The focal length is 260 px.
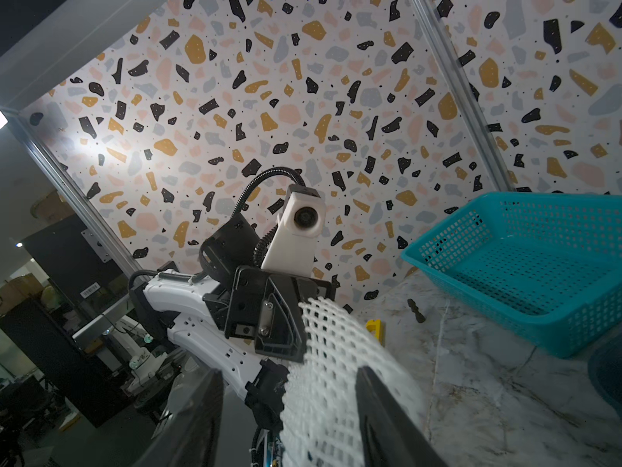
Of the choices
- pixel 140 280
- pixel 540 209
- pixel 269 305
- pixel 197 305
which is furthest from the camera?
pixel 540 209

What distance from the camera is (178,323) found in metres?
0.494

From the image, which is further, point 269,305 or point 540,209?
point 540,209

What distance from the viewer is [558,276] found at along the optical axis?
0.508 meters

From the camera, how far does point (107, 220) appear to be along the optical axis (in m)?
0.697

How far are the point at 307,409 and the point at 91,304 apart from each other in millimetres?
959

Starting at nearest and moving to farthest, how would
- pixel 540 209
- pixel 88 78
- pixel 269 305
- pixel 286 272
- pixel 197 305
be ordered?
pixel 269 305 < pixel 286 272 < pixel 197 305 < pixel 540 209 < pixel 88 78

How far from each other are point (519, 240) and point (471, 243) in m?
0.089

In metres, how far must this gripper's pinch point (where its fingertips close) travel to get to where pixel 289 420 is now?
0.083

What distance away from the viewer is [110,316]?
0.849 metres

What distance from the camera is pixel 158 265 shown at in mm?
743

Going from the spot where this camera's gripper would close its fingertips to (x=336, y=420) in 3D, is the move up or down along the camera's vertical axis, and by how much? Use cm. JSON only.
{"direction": "down", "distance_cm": 3.7}

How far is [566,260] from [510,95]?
372mm

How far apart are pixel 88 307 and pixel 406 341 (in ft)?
3.097

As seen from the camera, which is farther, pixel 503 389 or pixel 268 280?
pixel 503 389

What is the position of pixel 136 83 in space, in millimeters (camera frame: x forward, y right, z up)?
(665, -473, 378)

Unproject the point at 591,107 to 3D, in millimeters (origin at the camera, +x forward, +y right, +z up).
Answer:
(536, 523, 220)

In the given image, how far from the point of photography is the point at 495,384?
1.366 ft

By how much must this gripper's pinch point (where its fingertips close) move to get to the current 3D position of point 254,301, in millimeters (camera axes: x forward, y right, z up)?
(140, -45, -7)

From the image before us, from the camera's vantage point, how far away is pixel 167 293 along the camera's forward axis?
0.423 meters

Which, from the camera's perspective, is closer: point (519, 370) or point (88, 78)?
point (519, 370)

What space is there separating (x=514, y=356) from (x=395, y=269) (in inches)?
16.07

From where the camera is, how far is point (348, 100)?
0.735 meters

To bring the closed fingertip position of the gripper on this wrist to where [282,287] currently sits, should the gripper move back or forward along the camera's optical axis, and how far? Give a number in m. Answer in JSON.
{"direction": "forward", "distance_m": 0.123}

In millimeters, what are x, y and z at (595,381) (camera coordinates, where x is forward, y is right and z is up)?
(304, 299, -146)

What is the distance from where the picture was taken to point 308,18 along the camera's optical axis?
2.257ft

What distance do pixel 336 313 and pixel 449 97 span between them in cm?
78.1
